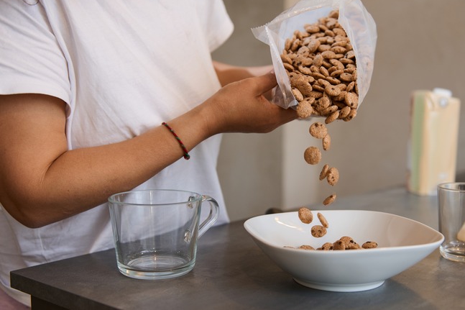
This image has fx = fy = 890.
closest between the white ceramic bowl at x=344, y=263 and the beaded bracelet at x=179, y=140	white ceramic bowl
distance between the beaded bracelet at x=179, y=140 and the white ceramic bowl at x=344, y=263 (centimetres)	31
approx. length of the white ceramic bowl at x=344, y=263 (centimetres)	21
